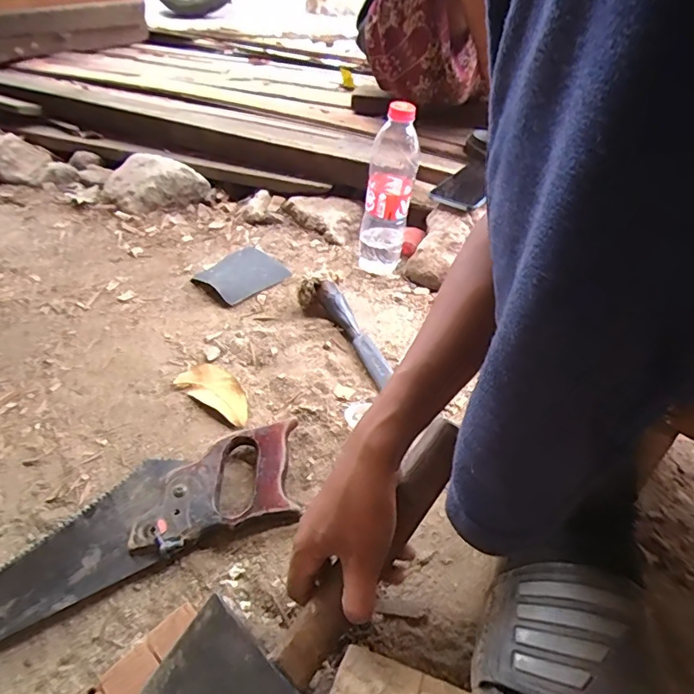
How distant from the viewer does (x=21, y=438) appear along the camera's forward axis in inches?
19.94

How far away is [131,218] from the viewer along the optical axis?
834 millimetres

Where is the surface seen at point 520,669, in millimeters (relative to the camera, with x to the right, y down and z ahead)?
(99, 184, 282)

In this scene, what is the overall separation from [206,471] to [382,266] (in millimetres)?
411

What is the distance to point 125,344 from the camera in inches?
23.77

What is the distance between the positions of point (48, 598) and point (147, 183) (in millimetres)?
671

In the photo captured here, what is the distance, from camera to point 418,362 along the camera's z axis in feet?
1.138

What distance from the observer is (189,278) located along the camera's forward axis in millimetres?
726

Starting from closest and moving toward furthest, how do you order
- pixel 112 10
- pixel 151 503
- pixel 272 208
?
pixel 151 503
pixel 272 208
pixel 112 10

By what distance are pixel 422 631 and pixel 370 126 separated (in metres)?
0.980

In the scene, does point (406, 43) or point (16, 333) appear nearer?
point (16, 333)

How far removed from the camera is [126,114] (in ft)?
3.281

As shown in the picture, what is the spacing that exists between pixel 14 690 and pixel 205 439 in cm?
23.3

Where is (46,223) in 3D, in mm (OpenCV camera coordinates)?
(-506, -207, 829)

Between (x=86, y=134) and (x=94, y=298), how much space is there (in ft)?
1.717

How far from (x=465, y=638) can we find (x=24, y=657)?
331 millimetres

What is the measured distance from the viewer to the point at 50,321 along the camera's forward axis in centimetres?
63.4

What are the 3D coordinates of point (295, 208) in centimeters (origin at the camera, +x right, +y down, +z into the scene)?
(-8.6, -23.2, 82.2)

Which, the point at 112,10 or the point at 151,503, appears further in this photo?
the point at 112,10

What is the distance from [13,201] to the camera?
0.865m

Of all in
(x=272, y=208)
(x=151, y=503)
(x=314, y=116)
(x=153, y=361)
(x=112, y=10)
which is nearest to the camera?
(x=151, y=503)

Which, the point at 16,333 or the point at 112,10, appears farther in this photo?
the point at 112,10

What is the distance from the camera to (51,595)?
383 mm
